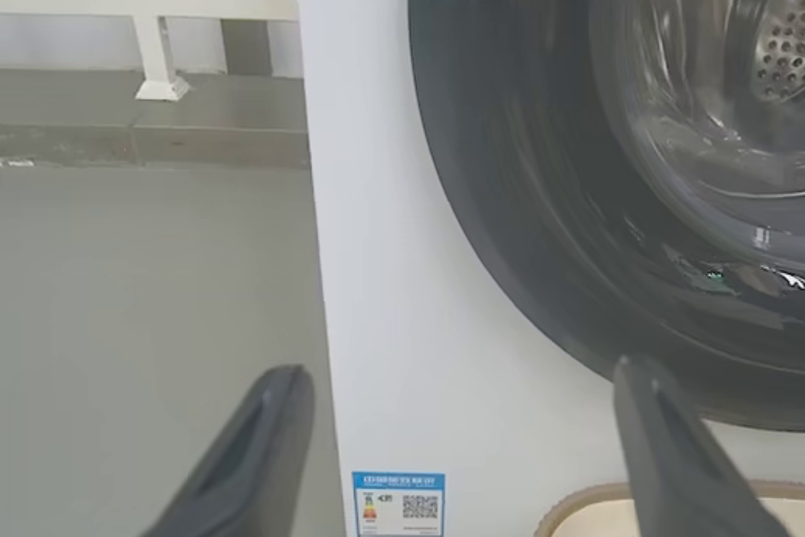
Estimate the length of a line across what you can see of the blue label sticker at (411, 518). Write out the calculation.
Physical size ≈ 6.1 cm
Endpoints: (355, 518), (444, 518)
Size in pixels = 444 − 355 = 89 px
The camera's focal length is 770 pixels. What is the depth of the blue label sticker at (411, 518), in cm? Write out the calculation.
Distance = focal length × physical size / size in pixels = 770 × 6.1 / 89 = 52.8 cm
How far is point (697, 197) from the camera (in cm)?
43.4
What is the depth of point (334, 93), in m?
0.370
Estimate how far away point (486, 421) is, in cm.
49.1
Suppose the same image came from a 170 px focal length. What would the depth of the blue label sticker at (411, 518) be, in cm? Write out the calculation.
Distance = focal length × physical size / size in pixels = 170 × 6.1 / 89 = 11.7 cm
